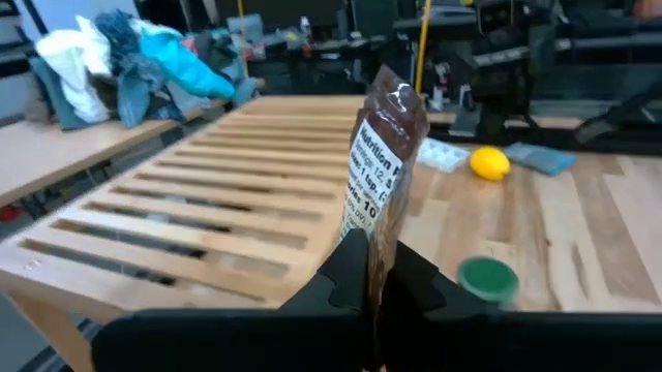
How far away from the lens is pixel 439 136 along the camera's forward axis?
76.4cm

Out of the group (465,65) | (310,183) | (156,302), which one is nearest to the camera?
(156,302)

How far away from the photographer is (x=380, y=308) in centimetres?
7.9

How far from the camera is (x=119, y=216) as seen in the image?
300 millimetres

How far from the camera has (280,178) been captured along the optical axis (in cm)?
32.3

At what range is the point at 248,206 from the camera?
0.286 metres

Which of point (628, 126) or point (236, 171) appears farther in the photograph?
point (628, 126)

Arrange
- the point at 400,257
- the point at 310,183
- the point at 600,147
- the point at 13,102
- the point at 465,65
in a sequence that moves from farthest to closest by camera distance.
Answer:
the point at 13,102
the point at 600,147
the point at 465,65
the point at 310,183
the point at 400,257

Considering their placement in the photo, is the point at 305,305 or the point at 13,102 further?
the point at 13,102

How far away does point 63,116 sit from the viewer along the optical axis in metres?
1.240

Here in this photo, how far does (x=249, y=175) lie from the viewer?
33.5cm

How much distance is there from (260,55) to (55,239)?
278.1 cm

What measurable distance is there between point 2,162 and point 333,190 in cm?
123.6

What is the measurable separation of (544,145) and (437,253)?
1.286 ft

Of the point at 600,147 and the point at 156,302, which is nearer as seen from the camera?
the point at 156,302

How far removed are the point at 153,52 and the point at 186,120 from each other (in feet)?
1.138

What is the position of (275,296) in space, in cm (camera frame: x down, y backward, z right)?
(5.9, -19.0, -3.3)

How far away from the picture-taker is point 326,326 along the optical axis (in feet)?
0.113

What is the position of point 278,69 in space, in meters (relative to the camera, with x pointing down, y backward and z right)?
(-1.020, -2.789, -0.459)

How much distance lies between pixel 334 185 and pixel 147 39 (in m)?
1.403

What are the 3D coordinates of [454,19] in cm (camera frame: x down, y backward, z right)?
(-61.1, -117.4, 42.7)

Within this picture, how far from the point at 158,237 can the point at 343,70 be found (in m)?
2.607

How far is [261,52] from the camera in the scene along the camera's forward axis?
9.050 feet
